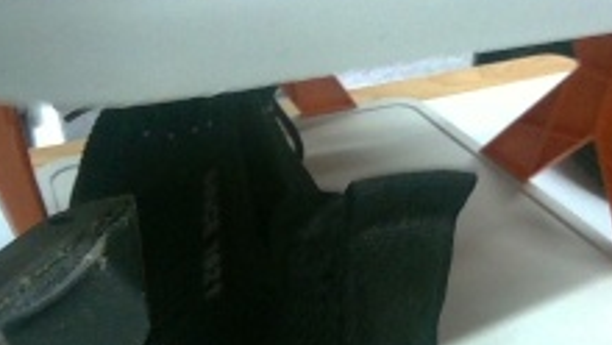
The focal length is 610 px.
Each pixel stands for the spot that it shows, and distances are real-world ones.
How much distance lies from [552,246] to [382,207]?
8.53 inches

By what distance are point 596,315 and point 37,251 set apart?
0.758 ft

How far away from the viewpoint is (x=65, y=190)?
31.6cm

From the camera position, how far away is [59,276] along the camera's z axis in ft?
0.249

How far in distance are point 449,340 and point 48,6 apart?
0.686 ft

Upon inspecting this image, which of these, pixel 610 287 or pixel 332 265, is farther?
pixel 610 287

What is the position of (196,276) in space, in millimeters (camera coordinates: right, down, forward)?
(-29, 28, 164)

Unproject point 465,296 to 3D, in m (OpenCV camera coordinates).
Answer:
(0.069, 0.054, 0.253)

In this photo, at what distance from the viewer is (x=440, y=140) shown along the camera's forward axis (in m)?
0.371

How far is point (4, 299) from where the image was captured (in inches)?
2.66

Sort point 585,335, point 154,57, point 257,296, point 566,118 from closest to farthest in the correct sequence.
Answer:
point 154,57 < point 257,296 < point 585,335 < point 566,118

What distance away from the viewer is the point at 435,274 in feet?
0.330

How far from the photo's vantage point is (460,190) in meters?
0.098

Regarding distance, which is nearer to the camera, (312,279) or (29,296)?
(29,296)

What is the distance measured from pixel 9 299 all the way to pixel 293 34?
4.2 centimetres

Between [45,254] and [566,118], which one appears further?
[566,118]

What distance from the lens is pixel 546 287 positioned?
257 mm

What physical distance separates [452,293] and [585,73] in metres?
0.121

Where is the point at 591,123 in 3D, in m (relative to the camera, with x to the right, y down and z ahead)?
(0.136, -0.023, 0.275)

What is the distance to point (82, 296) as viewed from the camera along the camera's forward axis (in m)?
0.079

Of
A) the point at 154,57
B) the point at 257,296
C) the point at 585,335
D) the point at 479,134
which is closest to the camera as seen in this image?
the point at 154,57

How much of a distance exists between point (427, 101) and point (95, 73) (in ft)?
1.303

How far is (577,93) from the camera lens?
0.279 meters
